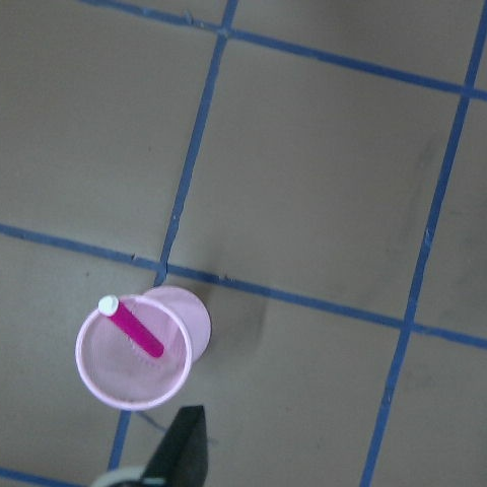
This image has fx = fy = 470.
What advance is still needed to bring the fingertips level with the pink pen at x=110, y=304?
7.2 inches
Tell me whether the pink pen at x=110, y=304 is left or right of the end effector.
left
